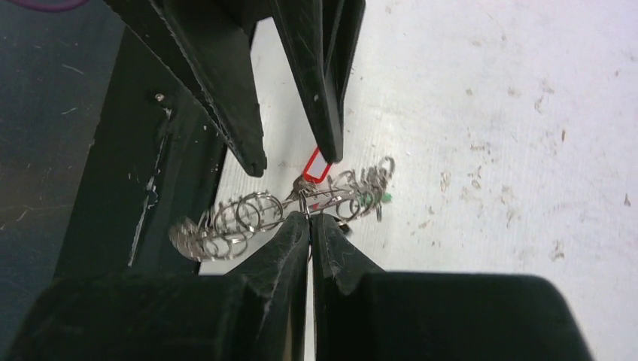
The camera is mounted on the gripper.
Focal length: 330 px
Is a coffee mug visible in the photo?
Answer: No
Would point [188, 292] be farther from the viewpoint than point [35, 45]? Write 1 for yes and 0 for no.
Answer: 0
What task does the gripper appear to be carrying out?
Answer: Handling a coiled wire object
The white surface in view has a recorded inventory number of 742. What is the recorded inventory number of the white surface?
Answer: The recorded inventory number of the white surface is 742.
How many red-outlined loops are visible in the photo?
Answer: There is one red-outlined loop.
What's the depth to point [624, 155] (cm)? Roughly is fine.
Answer: It's roughly 34 cm from the lens.
Camera distance of the red tag at [316, 166] (cm)? Roughly is fine.
Answer: The camera is 33 cm from the red tag at [316, 166].
Let me check the distance from the red tag at [316, 166] to point [478, 104]. Answer in cm. Roughly is fine.
Answer: 19 cm
